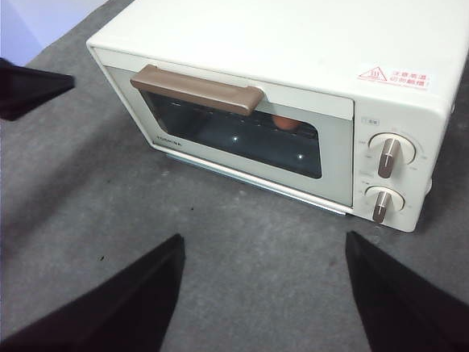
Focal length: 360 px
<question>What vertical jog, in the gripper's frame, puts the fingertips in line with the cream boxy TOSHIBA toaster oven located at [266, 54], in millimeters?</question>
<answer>up by 41 millimeters</answer>
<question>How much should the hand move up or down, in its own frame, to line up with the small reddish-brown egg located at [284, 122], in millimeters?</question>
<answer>down by 26 millimeters</answer>
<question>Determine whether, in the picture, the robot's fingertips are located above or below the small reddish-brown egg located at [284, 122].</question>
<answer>below</answer>
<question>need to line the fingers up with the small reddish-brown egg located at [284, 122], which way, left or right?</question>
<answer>right</answer>
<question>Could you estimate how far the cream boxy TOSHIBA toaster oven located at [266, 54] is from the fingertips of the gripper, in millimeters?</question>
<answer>roughly 228 millimeters</answer>
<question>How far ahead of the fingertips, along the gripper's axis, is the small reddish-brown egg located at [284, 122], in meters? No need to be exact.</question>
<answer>roughly 0.24 meters</answer>
